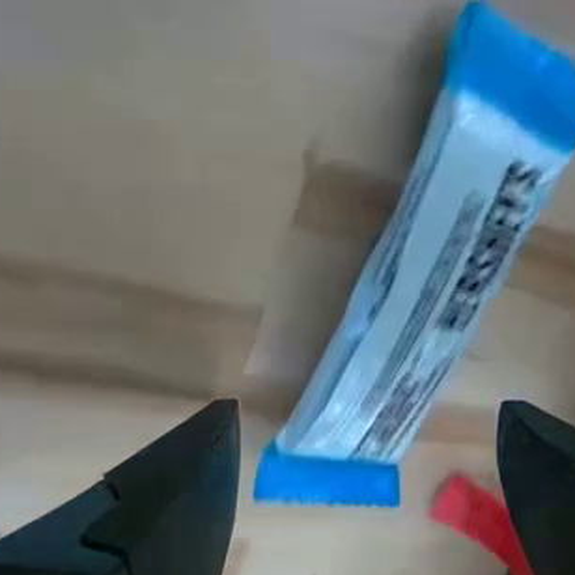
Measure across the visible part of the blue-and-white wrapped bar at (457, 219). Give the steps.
Actual size ≈ 9.2 cm
Edges: (330, 502), (538, 39)
Size in the image = sqrt((538 - 330)^2 + (502 - 39)^2) = 508 px
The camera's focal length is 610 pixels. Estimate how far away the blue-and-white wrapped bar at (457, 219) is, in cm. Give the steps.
Distance = focal length * actual size / size in the image = 610 * 9.2 / 508 = 11.0 cm
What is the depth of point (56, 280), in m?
0.10
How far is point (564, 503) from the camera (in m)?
0.08
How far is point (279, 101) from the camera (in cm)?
9.6
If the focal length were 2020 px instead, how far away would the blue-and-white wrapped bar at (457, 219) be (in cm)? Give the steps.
Distance = focal length * actual size / size in the image = 2020 * 9.2 / 508 = 36.6 cm
